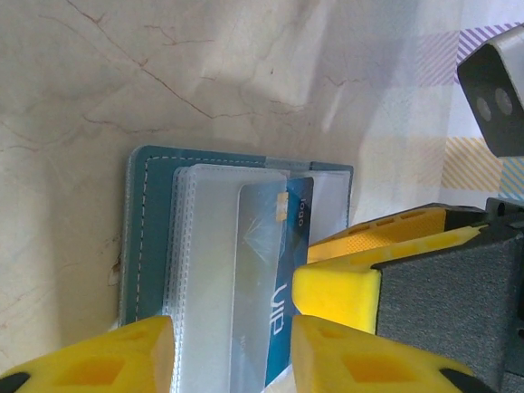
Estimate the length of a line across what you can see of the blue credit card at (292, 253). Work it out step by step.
Real span ≈ 8.3 cm
Edge pixels: (274, 379), (303, 178)
Span in the image = √((303 − 274)² + (379 − 178)²) = 203 px
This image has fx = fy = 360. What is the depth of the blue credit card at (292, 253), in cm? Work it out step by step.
Depth = focal length × real span / span in the image = 360 × 8.3 / 203 = 14.7 cm
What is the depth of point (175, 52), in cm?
10.0
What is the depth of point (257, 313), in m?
0.128
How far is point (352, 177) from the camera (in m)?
0.226
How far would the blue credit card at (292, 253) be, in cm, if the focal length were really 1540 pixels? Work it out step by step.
Depth = focal length × real span / span in the image = 1540 × 8.3 / 203 = 63.0 cm
